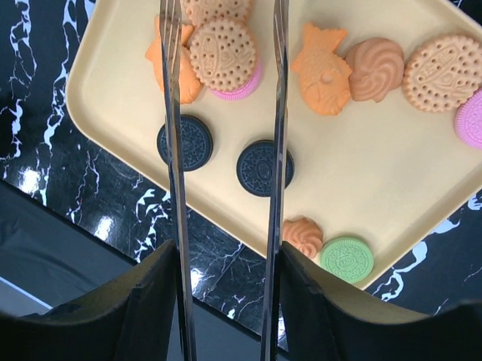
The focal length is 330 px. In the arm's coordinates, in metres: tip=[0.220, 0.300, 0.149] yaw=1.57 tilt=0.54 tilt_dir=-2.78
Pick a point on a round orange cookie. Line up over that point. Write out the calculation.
Round orange cookie: at (444, 72)
Where the gripper would land: (259, 172)
Gap right in the image ≈ 0.120 m
Gap up in the image ≈ 0.074 m
Image right, in the arm's axes = (cos(yaw), sin(yaw)) = (cos(1.57), sin(1.57)) = (0.001, 1.000)
Image up, in the arm's axes = (-sin(yaw), cos(yaw)) = (-1.000, 0.001)
Move = gap right × image right + gap up × image up = 0.120 × (0.001, 1.000) + 0.074 × (-1.000, 0.001) = (-0.074, 0.120) m
Target = tip + move = (0.220, 0.300) + (-0.074, 0.120) = (0.146, 0.420) m
Length of the move = √((-0.074)² + 0.120²) = 0.141 m
Lined up already (within 0.02 m)? 0.141 ≥ 0.02, so no
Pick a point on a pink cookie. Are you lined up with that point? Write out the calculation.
Pink cookie: at (474, 121)
Where the gripper would land: (259, 172)
Gap right in the image ≈ 0.147 m
Gap up in the image ≈ 0.043 m
Image right, in the arm's axes = (cos(yaw), sin(yaw)) = (cos(1.57), sin(1.57)) = (0.001, 1.000)
Image up, in the arm's axes = (-sin(yaw), cos(yaw)) = (-1.000, 0.001)
Move = gap right × image right + gap up × image up = 0.147 × (0.001, 1.000) + 0.043 × (-1.000, 0.001) = (-0.043, 0.147) m
Target = tip + move = (0.220, 0.300) + (-0.043, 0.147) = (0.177, 0.447) m
Length of the move = √((-0.043)² + 0.147²) = 0.153 m
Lined up (within 0.02 m)? 0.153 ≥ 0.02, so no
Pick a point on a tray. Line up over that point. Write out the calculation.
Tray: at (385, 170)
Where the gripper would land: (259, 172)
Gap right in the image ≈ 0.097 m
Gap up in the image ≈ 0.003 m
Image right, in the arm's axes = (cos(yaw), sin(yaw)) = (cos(1.57), sin(1.57)) = (0.001, 1.000)
Image up, in the arm's axes = (-sin(yaw), cos(yaw)) = (-1.000, 0.001)
Move = gap right × image right + gap up × image up = 0.097 × (0.001, 1.000) + 0.003 × (-1.000, 0.001) = (-0.003, 0.097) m
Target = tip + move = (0.220, 0.300) + (-0.003, 0.097) = (0.217, 0.397) m
Length of the move = √((-0.003)² + 0.097²) = 0.097 m
Lined up already (within 0.02 m)? 0.097 ≥ 0.02, so no
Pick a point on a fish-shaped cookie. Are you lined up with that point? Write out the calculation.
Fish-shaped cookie: at (323, 72)
Where the gripper would land: (259, 172)
Gap right in the image ≈ 0.043 m
Gap up in the image ≈ 0.074 m
Image right, in the arm's axes = (cos(yaw), sin(yaw)) = (cos(1.57), sin(1.57)) = (0.001, 1.000)
Image up, in the arm's axes = (-sin(yaw), cos(yaw)) = (-1.000, 0.001)
Move = gap right × image right + gap up × image up = 0.043 × (0.001, 1.000) + 0.074 × (-1.000, 0.001) = (-0.074, 0.043) m
Target = tip + move = (0.220, 0.300) + (-0.074, 0.043) = (0.146, 0.343) m
Length of the move = √((-0.074)² + 0.043²) = 0.086 m
Lined up (within 0.02 m)? 0.086 ≥ 0.02, so no
